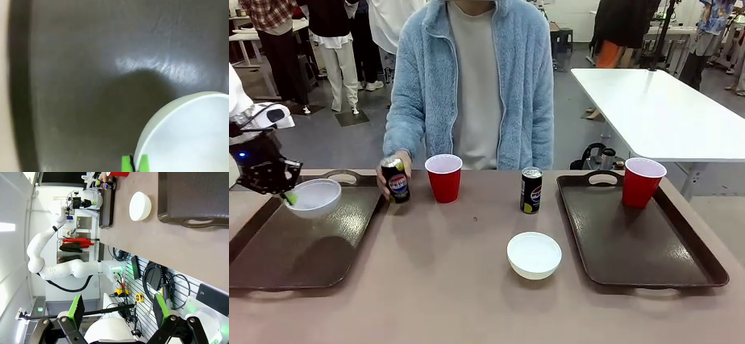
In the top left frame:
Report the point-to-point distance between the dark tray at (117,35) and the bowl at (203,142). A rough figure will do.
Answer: ~138 millimetres
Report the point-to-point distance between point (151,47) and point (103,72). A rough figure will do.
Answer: ~60 millimetres
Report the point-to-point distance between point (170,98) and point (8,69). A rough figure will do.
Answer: ~187 millimetres
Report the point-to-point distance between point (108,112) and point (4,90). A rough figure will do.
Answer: ~126 millimetres
